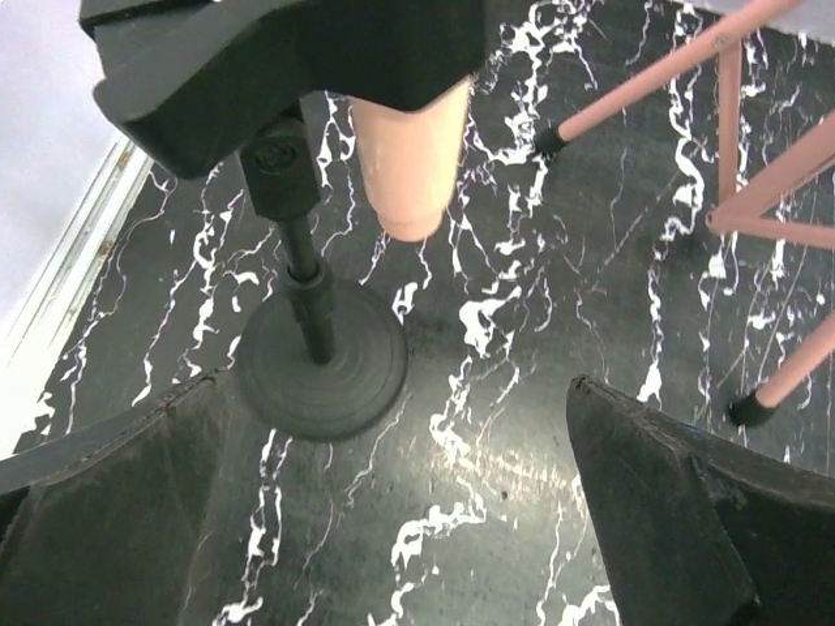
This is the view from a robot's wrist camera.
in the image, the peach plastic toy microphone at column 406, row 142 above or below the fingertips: above
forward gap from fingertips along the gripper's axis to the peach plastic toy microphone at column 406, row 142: 5.2 cm
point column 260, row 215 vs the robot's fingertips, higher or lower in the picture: higher
